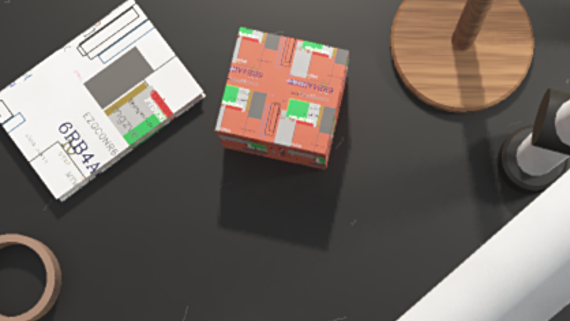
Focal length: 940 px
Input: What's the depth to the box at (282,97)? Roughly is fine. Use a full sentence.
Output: In camera coordinates, the box at (282,97) has a depth of 920 mm.
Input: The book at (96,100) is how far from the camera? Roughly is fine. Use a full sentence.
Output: The distance from the camera to the book at (96,100) comes out to 995 mm.
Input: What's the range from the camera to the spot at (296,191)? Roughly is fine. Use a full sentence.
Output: In camera coordinates, the spot at (296,191) has a depth of 988 mm.
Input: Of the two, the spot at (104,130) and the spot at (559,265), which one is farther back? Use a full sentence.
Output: Checking the spot at (104,130) against the spot at (559,265), the farther from the camera turns out to be the spot at (104,130).
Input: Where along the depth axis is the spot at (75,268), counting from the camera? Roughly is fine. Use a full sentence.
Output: The camera sees the spot at (75,268) at a depth of 983 mm.
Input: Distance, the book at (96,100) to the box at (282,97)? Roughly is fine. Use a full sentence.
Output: distance from the book at (96,100) to the box at (282,97) is roughly 207 mm
